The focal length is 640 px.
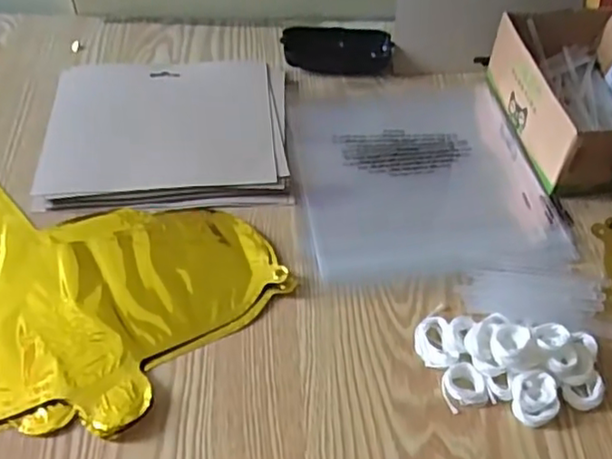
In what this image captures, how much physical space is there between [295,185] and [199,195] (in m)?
0.081

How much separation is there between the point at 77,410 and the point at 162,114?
0.304 meters

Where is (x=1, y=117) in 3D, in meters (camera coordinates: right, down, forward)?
(-0.282, -0.104, 0.612)

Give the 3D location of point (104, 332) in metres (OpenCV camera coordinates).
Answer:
(-0.136, 0.070, 0.444)

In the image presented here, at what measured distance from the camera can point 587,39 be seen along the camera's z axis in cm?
66.6

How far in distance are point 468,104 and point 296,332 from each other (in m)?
0.318

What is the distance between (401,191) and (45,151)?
30.5 cm

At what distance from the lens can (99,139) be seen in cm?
58.4

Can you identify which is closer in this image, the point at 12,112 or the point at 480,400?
the point at 480,400

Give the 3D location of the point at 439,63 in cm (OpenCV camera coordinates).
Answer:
(14.1, -17.5, 67.8)

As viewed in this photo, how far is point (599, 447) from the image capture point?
1.300 ft

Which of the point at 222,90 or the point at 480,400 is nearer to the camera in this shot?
the point at 480,400

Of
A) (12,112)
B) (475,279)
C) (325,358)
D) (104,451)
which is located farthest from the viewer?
(12,112)

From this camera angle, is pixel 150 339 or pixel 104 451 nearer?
pixel 104 451

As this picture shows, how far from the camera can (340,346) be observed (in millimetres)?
443

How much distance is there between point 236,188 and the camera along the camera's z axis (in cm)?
54.7

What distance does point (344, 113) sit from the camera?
622 millimetres

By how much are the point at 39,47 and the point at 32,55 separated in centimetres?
1.4

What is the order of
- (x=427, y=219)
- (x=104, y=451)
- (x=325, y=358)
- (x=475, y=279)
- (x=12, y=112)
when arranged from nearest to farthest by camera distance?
(x=104, y=451), (x=325, y=358), (x=475, y=279), (x=427, y=219), (x=12, y=112)

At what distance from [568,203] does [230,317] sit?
0.993 ft

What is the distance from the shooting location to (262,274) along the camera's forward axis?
1.567 feet

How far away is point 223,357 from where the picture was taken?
1.435ft

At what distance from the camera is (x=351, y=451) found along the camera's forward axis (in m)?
0.394
